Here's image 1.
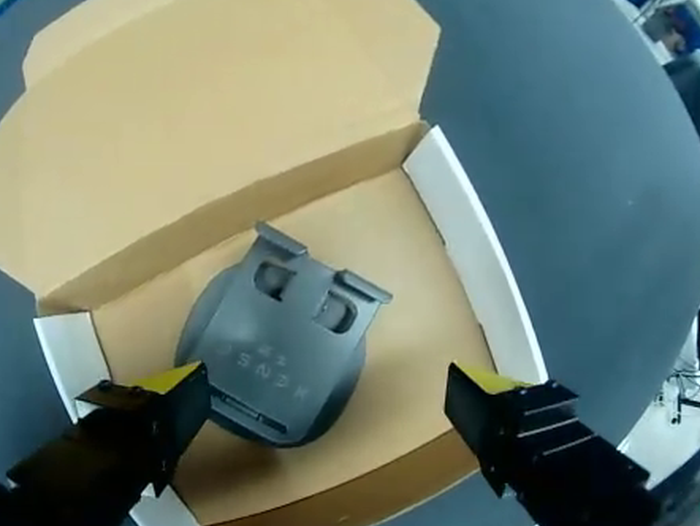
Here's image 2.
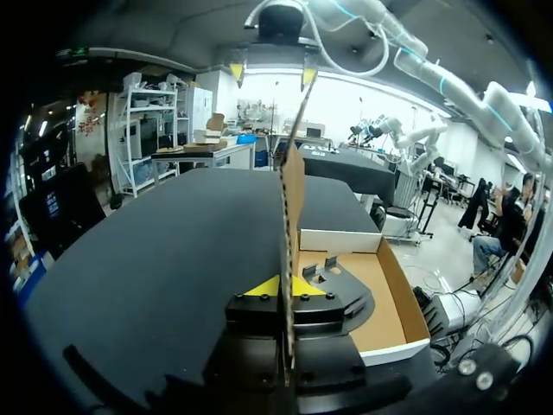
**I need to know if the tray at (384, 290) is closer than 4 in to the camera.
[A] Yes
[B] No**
B

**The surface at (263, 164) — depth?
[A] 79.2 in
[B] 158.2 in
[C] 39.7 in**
B

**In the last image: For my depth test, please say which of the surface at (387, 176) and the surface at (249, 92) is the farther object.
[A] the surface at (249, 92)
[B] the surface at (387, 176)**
A

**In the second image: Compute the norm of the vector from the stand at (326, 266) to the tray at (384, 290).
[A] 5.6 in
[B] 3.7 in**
B

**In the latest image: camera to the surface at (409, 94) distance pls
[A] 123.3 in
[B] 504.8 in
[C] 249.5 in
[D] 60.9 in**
A

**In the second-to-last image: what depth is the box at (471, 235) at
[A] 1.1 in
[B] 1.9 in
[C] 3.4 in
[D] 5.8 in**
D

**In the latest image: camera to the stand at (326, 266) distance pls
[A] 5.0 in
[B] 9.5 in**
B

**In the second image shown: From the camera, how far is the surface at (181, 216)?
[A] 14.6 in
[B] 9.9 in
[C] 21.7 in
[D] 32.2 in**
A

